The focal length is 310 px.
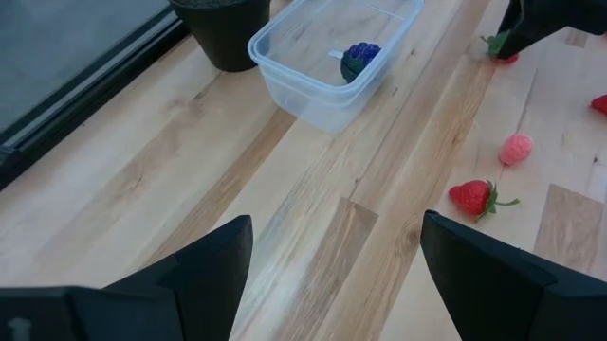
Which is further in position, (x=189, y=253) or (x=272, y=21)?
(x=272, y=21)

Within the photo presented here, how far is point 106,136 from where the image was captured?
14.00 inches

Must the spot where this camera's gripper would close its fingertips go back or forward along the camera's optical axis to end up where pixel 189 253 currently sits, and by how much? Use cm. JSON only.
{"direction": "back", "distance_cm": 3.5}

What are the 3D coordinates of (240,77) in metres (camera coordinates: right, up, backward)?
(-0.085, 0.124, -0.395)

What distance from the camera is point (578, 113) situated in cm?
34.2

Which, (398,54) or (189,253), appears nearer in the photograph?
(189,253)

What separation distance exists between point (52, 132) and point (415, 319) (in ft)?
1.39

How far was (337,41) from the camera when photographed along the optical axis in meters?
0.42

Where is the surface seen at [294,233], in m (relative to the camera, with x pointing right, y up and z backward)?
(-0.011, -0.056, -0.287)

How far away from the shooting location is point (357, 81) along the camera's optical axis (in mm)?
267

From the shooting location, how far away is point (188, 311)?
6.3cm

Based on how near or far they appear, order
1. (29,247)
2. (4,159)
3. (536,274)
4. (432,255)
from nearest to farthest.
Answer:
1. (536,274)
2. (432,255)
3. (29,247)
4. (4,159)

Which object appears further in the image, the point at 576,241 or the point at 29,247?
the point at 29,247

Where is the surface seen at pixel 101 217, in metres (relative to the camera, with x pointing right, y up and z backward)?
(-0.205, -0.044, -0.304)

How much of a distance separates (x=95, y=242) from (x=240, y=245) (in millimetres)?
274

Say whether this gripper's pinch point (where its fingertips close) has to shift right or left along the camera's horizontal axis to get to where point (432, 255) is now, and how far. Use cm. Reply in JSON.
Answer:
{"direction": "right", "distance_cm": 3.0}

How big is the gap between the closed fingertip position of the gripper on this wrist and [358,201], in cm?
19.5

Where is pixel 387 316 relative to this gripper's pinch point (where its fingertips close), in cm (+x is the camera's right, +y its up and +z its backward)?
(5.6, -9.8, -13.9)

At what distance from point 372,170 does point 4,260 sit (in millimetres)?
363

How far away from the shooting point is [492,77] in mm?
376

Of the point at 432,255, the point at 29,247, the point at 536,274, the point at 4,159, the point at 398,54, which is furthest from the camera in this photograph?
the point at 398,54

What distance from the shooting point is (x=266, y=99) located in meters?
0.37

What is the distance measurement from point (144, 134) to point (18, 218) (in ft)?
0.48

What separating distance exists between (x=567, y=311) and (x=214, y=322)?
7.2 centimetres

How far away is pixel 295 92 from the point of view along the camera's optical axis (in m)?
0.30

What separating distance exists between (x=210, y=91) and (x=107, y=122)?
0.416 ft

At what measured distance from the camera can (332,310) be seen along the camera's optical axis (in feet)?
0.83
